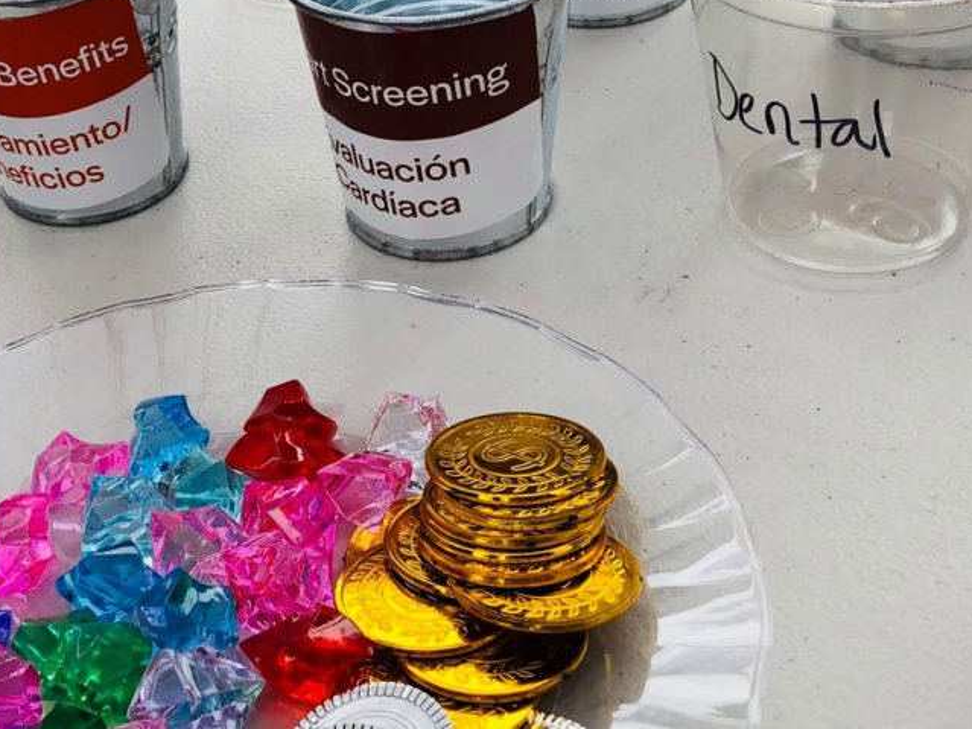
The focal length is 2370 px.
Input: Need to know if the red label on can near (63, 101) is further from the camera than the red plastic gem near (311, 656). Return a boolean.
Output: True
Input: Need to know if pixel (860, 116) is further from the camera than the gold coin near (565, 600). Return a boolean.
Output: True
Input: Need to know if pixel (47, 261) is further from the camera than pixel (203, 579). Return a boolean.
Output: True
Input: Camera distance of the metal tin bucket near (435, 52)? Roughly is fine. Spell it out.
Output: Five hundred thirty-nine millimetres
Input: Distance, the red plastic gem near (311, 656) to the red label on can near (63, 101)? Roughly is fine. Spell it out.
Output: One hundred seventy millimetres
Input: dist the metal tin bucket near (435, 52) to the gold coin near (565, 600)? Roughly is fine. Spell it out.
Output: One hundred thirty-seven millimetres
